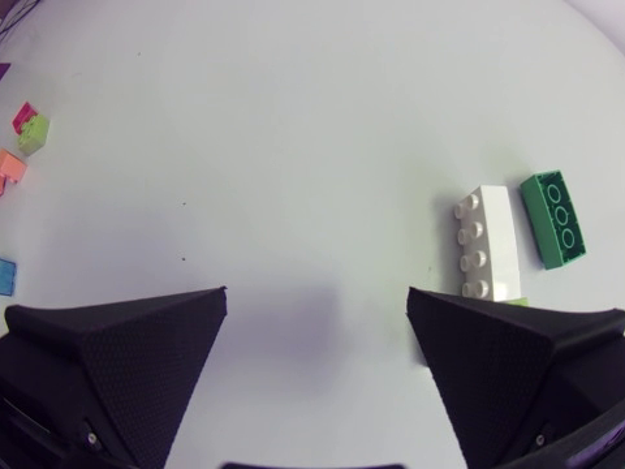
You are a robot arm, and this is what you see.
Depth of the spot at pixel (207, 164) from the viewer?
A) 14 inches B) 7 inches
B
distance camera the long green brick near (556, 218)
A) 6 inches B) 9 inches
A
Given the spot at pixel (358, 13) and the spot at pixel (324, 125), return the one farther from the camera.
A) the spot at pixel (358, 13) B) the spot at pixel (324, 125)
A
